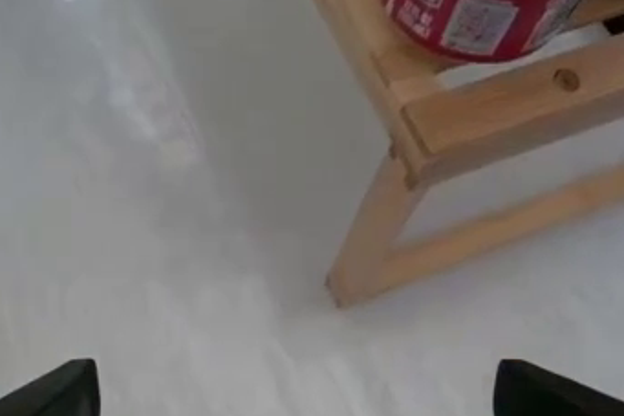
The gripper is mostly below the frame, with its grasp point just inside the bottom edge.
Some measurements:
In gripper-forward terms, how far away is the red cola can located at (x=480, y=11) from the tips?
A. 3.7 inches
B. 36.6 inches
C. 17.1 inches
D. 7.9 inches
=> A
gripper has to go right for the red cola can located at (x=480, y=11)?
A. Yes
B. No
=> A
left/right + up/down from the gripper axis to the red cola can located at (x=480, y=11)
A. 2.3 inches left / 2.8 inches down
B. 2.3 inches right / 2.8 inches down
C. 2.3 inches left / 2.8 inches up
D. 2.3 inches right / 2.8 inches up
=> D
